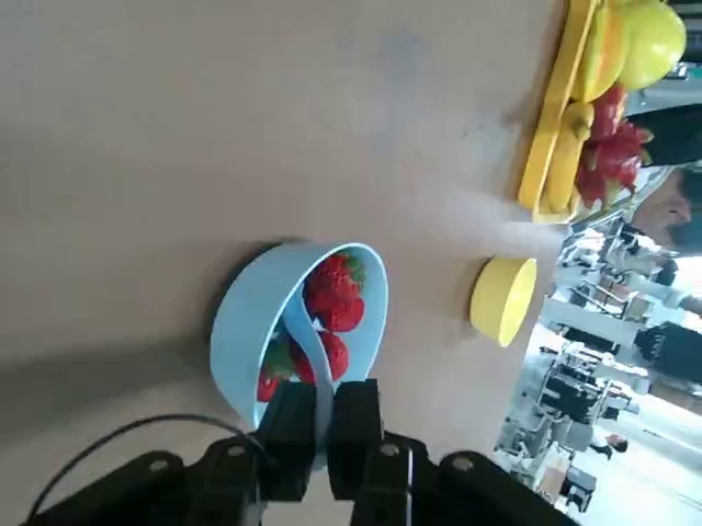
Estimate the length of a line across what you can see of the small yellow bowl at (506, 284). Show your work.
Real span ≈ 9.9 cm
Edges: (487, 335), (515, 259)
Span in pixels = √((515 - 487)² + (335 - 259)²) = 81 px
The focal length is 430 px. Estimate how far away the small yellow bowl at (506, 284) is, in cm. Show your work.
Distance = focal length · real span / span in pixels = 430 · 9.9 / 81 = 52.6 cm
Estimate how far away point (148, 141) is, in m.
0.172
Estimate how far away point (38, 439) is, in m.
0.173
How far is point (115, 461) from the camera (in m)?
0.205
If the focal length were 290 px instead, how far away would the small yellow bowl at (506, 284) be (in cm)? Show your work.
Distance = focal length · real span / span in pixels = 290 · 9.9 / 81 = 35.4 cm
